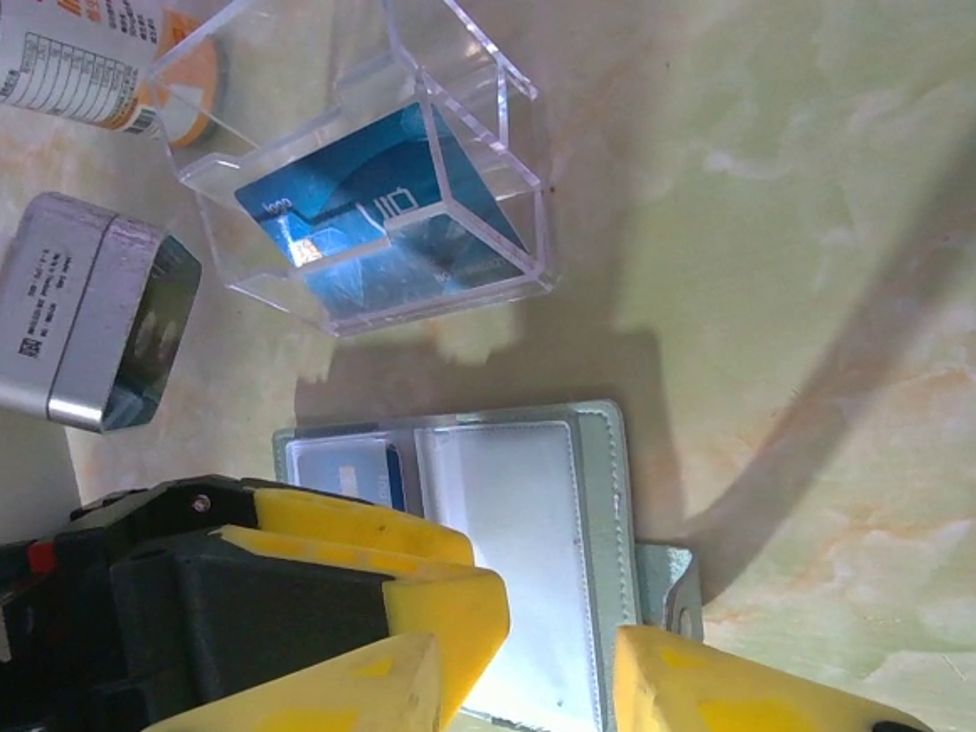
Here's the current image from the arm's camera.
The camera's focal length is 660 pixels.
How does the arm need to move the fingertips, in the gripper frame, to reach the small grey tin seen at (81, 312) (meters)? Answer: Left: 0.086 m, up: 0.036 m, forward: 0.052 m.
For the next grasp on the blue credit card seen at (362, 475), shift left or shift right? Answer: Left.
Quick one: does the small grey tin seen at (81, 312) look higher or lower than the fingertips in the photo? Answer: Higher.
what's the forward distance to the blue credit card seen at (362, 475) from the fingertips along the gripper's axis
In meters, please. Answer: 0.134 m.
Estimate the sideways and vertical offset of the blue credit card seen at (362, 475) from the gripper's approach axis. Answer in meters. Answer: Left: 0.056 m, down: 0.049 m.
